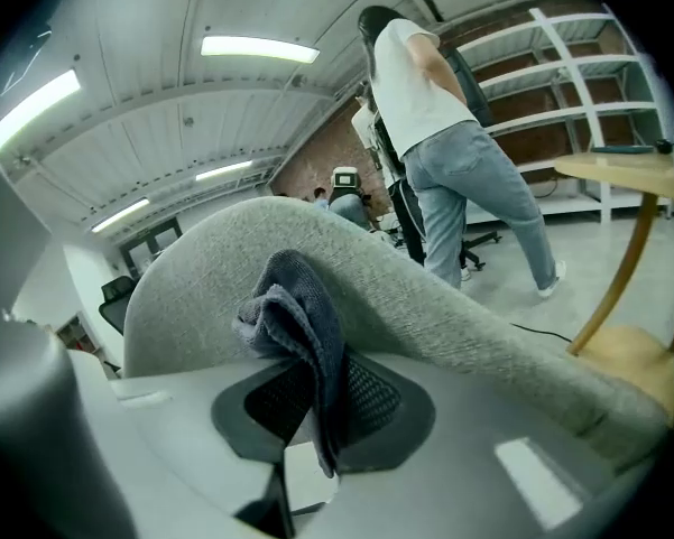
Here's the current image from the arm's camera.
Estimate how far from the lens the surface at [335, 118] is.
a. 4.97 m b. 2.44 m c. 1.20 m d. 10.10 m
Answer: b
Estimate how far from the lens the surface at [222, 159] is.
a. 1.31 m b. 0.29 m c. 0.62 m d. 2.76 m
Answer: d
Estimate how far from the lens the surface at [452, 324] is.
a. 0.08 m b. 0.05 m c. 0.03 m d. 0.12 m
Answer: a
